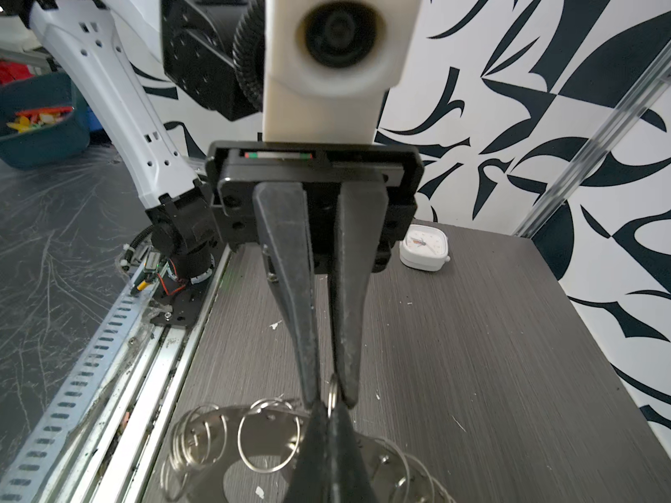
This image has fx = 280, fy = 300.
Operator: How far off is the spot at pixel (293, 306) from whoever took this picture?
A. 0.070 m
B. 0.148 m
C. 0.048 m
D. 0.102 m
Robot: D.
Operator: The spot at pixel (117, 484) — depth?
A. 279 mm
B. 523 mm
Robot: A.
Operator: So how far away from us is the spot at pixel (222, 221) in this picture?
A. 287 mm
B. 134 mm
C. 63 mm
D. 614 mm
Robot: B.
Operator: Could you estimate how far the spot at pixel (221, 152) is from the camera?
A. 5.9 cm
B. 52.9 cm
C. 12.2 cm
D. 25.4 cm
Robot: C.
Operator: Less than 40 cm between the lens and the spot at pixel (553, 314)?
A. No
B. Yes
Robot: A.
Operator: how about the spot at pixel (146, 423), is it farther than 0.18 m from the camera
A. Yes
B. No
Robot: A.
